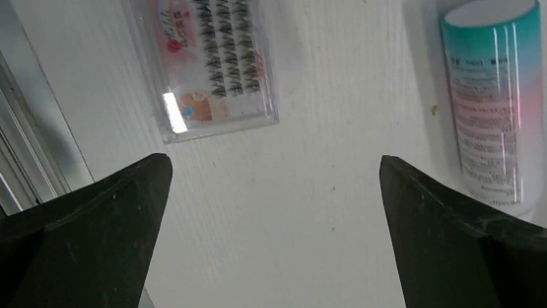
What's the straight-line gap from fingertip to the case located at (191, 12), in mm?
92 mm
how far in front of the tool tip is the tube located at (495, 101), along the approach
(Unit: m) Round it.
0.05 m
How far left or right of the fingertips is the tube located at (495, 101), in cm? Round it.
11 cm right
